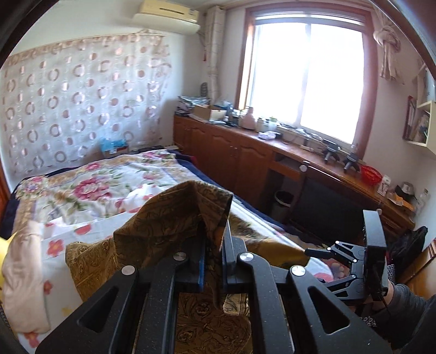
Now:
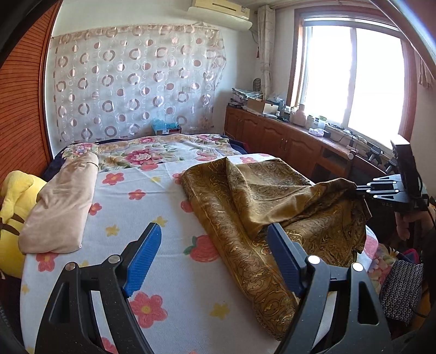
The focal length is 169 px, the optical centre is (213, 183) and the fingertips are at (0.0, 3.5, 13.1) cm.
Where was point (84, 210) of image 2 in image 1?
[40, 292]
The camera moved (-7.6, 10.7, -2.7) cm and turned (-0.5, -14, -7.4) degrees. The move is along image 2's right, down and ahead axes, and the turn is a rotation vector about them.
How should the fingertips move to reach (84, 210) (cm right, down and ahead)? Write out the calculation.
Match in image 1: (40, 292)
Lens distortion: too large to triangulate
Depth by eye ~ 21.4 cm
Right of the camera ~ -21.3 cm
Down from the camera ~ 4.5 cm
From the fingertips = (right, down, depth) - fingertips = (-21.3, 4.5, 21.4) - (0.0, 3.5, 13.1) = (-21.3, 1.0, 8.3) cm
If I closed now, would that point be between the fingertips? no
